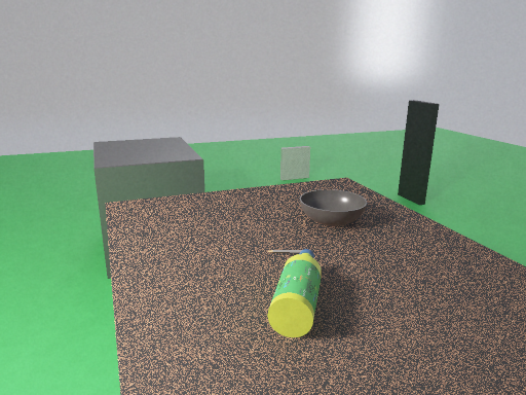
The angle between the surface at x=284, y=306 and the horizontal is 90 deg.
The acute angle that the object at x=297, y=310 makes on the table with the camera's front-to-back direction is 12 deg.
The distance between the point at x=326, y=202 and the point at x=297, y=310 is 571 millimetres.
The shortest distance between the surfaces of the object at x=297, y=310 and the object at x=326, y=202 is 204 millimetres.
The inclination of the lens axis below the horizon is 19 deg.
